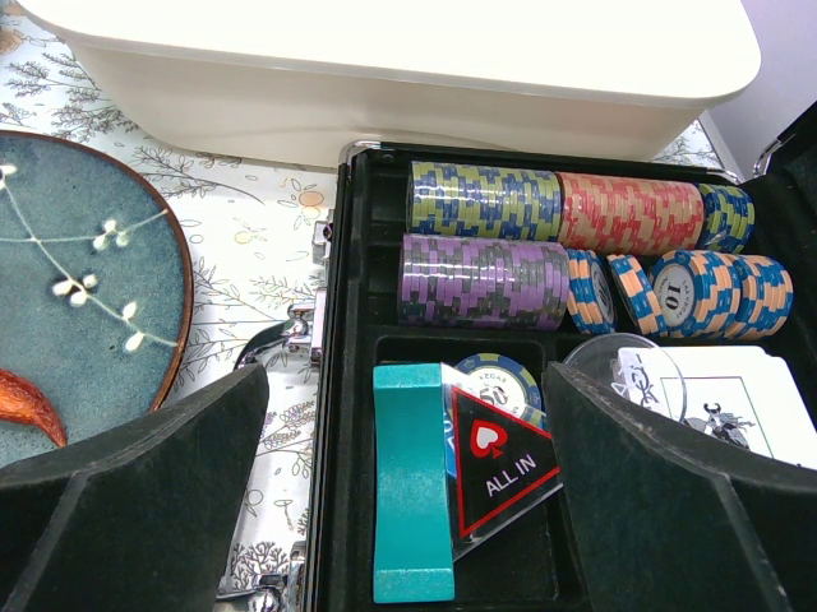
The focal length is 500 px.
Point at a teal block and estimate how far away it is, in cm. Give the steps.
Location: (412, 529)
Opposite edges: (377, 483), (446, 483)
Size in pixels = 446 - 377 = 69 px
True size: about 2.4 cm
Depth = focal length * true size / size in pixels = 500 * 2.4 / 69 = 17.4 cm
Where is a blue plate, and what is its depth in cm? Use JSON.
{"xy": [100, 347], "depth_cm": 19.8}
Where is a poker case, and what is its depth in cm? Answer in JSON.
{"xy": [526, 568], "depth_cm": 17.7}
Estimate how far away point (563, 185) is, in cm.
22.5
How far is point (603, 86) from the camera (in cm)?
21.1
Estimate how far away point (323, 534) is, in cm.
14.7
